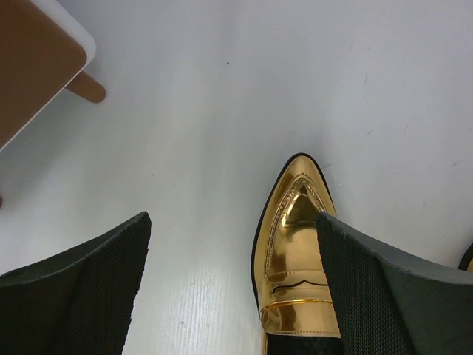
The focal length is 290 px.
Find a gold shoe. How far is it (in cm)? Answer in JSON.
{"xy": [295, 245], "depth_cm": 28.6}
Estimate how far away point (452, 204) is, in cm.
30.8
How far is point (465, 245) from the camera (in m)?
0.298
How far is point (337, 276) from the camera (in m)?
0.119
